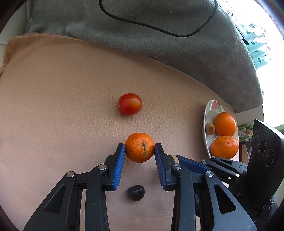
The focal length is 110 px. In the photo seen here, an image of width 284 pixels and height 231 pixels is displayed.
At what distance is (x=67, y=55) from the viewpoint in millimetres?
136

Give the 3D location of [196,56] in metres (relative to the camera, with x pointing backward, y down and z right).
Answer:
(-0.160, -0.113, 0.105)

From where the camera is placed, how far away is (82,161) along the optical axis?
0.116 m

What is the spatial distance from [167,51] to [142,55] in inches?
1.92

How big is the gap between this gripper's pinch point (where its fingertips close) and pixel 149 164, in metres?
0.044

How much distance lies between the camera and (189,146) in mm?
195

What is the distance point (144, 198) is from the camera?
13.3 cm

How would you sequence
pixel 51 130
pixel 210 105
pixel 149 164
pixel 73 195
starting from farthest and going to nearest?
pixel 210 105 > pixel 149 164 > pixel 51 130 > pixel 73 195

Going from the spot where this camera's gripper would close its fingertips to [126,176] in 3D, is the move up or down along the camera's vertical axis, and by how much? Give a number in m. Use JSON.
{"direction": "down", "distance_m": 0.045}

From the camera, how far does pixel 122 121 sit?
0.505 feet

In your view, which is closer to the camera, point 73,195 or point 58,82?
point 73,195

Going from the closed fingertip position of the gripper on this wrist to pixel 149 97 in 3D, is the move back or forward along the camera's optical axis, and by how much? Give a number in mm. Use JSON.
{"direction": "forward", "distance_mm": 54}

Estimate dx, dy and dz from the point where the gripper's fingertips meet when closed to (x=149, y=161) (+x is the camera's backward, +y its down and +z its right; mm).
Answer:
(-24, 30, 13)

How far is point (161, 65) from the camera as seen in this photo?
21.6cm

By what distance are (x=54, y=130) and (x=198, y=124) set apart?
26.9 cm

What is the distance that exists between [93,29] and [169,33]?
0.135 meters

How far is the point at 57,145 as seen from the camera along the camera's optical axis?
0.107m

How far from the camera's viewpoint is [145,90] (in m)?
0.184

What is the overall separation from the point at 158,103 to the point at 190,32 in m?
0.145

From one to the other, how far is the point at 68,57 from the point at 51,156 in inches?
6.23

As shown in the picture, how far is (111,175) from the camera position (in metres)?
0.070

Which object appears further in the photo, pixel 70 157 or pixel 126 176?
pixel 126 176

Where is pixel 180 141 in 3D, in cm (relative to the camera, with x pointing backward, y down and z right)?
(-19.0, 4.2, 7.5)

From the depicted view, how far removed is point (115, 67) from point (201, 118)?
220 mm

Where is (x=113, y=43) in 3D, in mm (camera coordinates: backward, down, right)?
(-161, -136, -49)

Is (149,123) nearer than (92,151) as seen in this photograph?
No

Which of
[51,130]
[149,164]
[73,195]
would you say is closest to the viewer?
[73,195]
